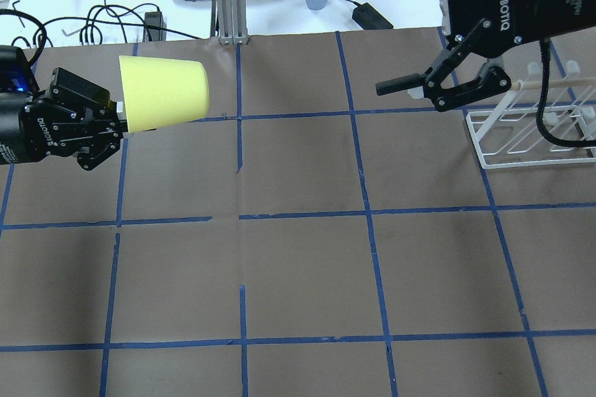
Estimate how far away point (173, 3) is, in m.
1.242
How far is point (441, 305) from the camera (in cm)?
79.5
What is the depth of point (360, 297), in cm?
80.4
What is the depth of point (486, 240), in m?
0.837
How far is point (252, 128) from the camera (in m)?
0.969
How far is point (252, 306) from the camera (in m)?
0.806
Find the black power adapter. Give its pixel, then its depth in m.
(364, 14), 1.164 m
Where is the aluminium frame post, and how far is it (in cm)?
(232, 22), 100.5 cm
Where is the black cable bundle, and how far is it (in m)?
(153, 26), 1.190 m
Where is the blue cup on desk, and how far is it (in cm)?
(316, 0), 118.0 cm
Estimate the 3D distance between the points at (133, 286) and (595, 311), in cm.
80.8
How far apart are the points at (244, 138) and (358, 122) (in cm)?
24.4
